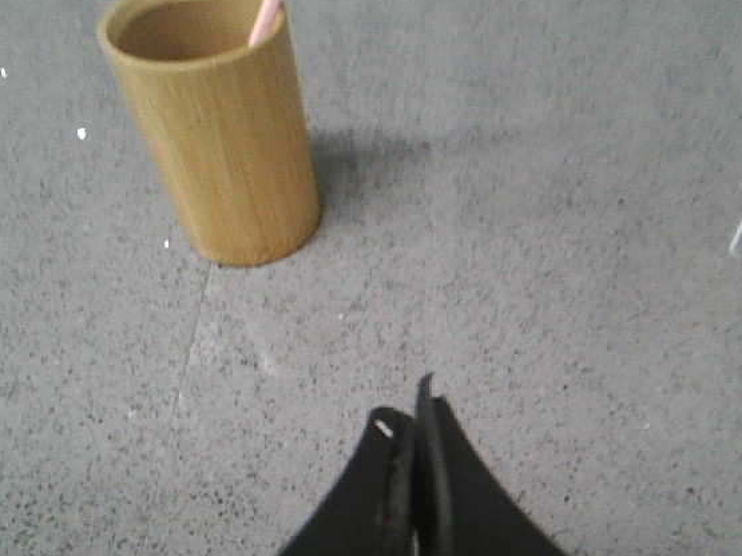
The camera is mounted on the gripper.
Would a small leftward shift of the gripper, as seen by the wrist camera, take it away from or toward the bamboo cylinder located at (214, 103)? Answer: toward
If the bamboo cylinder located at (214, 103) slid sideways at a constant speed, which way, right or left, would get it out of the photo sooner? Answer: left
